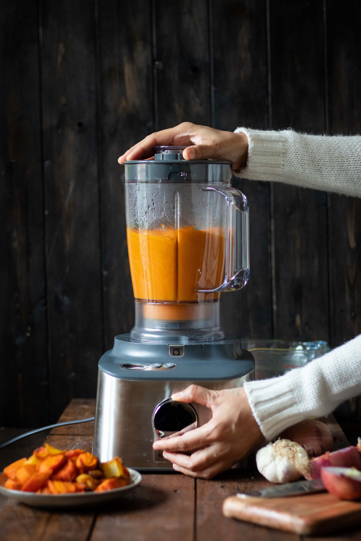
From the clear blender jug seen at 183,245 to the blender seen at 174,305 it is 8.1 centimetres.
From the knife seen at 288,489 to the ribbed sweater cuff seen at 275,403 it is 10.9 centimetres.
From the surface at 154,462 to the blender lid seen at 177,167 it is 37.6 centimetres.
